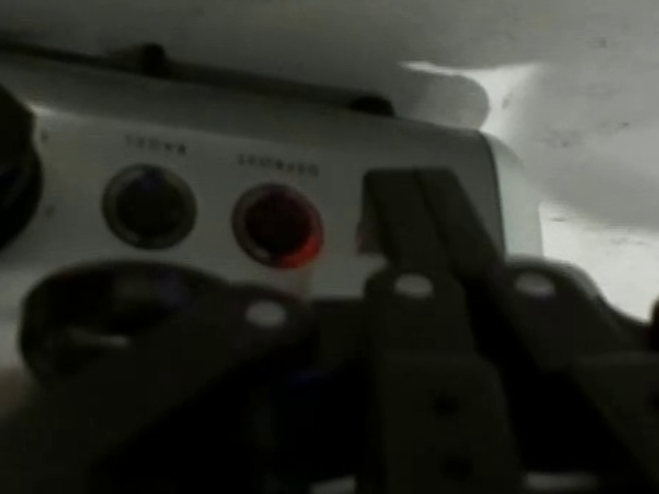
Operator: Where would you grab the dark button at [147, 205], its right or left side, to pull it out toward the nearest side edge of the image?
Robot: Left
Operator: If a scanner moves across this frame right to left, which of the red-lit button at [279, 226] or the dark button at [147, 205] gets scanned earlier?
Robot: The red-lit button
